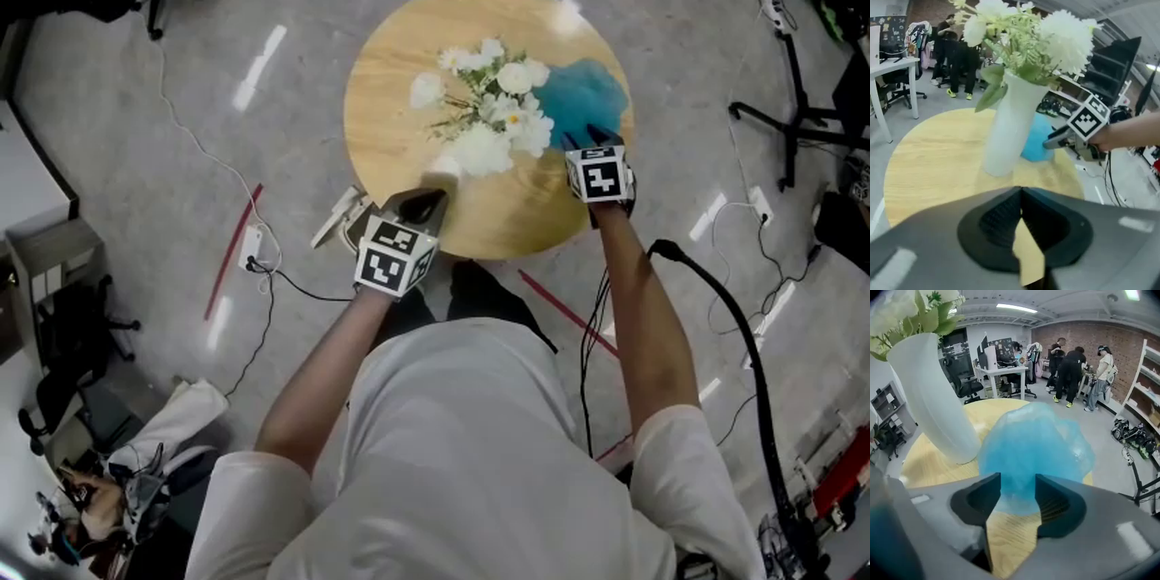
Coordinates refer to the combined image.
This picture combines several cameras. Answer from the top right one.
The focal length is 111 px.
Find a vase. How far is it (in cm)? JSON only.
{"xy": [1007, 126], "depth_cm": 19.4}
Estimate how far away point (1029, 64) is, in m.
0.118
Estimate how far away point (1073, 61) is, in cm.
9.6
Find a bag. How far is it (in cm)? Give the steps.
Pixel: (1036, 148)
Opposite edges: (1034, 162), (1049, 120)
Size in pixels = √((1049 − 1034)² + (162 − 120)²) = 45 px
Actual size ≈ 15.2 cm
Depth = focal length × actual size ÷ size in pixels = 111 × 15.2 ÷ 45 = 37.5 cm
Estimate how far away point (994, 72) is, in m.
0.116
